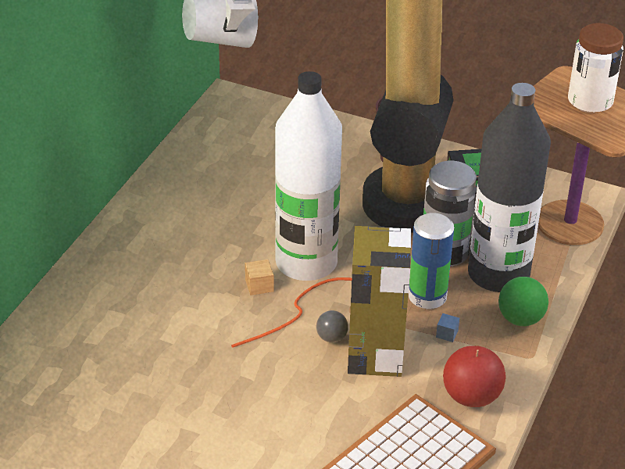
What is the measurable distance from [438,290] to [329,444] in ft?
0.943

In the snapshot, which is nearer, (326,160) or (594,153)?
(326,160)

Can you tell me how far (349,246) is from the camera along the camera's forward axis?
81.41 inches

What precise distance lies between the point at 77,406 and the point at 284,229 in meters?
0.372

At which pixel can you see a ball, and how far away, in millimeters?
(523, 301), 1904 millimeters

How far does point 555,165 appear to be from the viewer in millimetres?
3319

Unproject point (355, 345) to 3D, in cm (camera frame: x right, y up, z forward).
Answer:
(5.4, -14.1, 184.0)

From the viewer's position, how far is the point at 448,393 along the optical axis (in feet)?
5.977

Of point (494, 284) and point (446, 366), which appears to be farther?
point (494, 284)

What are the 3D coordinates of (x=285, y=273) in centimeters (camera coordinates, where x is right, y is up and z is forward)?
(-3.8, -5.5, 201.8)

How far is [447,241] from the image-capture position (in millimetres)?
1893

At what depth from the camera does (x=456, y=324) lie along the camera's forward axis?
6.284 feet

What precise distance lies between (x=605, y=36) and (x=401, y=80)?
276 mm

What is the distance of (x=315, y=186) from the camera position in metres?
1.903

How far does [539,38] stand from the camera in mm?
3724

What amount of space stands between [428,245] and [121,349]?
0.428 meters

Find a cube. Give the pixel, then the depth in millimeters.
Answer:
[448,327], 1910 millimeters

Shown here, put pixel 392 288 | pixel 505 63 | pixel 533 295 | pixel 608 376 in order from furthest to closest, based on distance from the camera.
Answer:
pixel 505 63 → pixel 608 376 → pixel 533 295 → pixel 392 288

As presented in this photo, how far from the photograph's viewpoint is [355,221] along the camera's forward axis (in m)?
2.110
